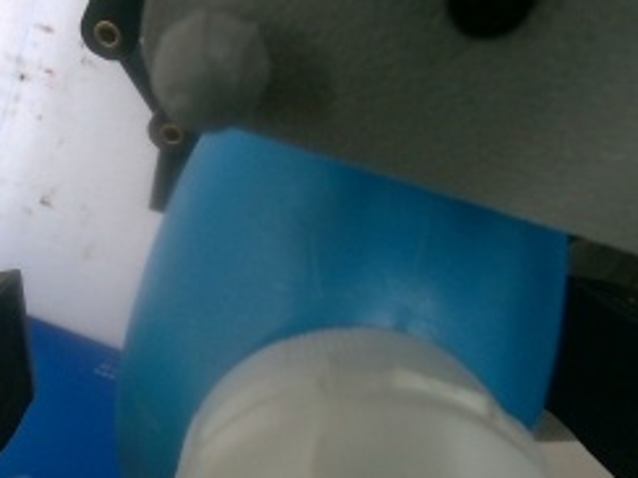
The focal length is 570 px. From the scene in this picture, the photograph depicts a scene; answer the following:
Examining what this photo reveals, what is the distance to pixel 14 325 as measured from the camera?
8.5cm

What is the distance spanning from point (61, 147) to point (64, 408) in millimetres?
157

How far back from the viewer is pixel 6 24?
312 mm

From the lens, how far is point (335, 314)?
74 mm

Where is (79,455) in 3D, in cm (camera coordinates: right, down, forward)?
(-11.5, 10.5, 25.7)

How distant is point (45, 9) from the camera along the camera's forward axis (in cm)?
31.2

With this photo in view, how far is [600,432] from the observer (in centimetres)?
9.0

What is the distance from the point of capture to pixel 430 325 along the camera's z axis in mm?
67

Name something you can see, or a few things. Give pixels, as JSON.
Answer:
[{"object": "white cap", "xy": [369, 463]}]

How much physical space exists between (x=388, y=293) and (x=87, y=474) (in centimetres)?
23.3

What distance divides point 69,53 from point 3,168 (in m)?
0.083

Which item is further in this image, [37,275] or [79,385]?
[37,275]

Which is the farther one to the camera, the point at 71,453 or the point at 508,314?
the point at 71,453

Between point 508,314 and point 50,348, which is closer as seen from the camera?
point 508,314

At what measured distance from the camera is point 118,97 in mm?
328

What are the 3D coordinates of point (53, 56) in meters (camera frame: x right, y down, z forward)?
(-0.157, -0.109, 0.318)

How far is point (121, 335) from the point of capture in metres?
0.366

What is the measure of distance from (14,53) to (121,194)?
4.09 inches
